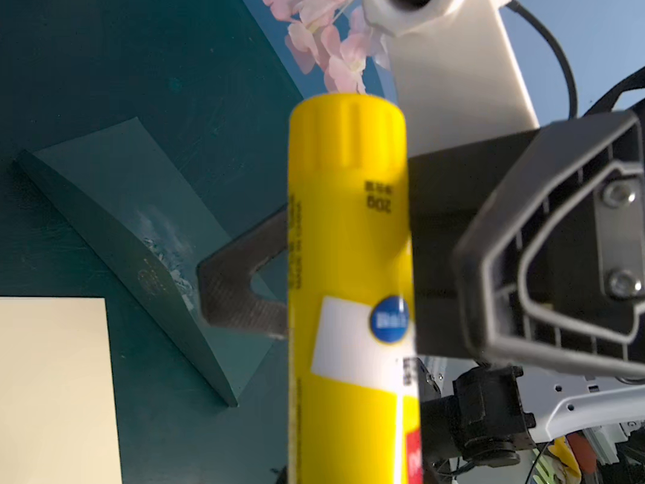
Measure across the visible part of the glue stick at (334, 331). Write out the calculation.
Physical size ≈ 2.4 cm
Edge pixels: (287, 331), (414, 331)
Apparent size = 414 - 287 = 127 px
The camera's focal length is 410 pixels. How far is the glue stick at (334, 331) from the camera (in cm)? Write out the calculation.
Depth = focal length * physical size / apparent size = 410 * 2.4 / 127 = 7.7 cm
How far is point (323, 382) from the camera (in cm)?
7.1
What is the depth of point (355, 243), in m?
0.07
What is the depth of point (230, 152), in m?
0.42
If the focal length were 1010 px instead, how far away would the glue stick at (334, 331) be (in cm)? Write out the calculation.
Depth = focal length * physical size / apparent size = 1010 * 2.4 / 127 = 19.1 cm
